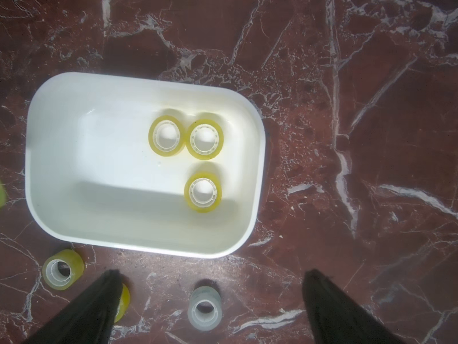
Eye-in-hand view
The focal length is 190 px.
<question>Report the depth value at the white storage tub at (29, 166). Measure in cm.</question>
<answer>roughly 20.2 cm</answer>
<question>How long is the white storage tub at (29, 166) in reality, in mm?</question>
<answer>roughly 247 mm</answer>
